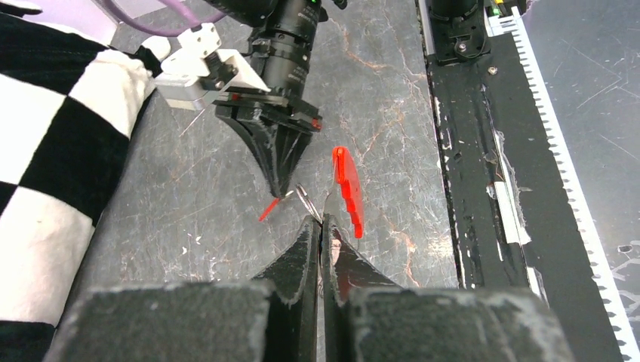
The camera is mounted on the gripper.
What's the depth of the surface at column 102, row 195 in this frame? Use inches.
Around 19.9 inches.

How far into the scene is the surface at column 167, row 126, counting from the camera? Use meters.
0.576 meters from the camera.

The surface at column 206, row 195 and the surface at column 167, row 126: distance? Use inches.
I get 7.3 inches.

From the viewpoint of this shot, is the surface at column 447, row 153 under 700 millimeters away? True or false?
true

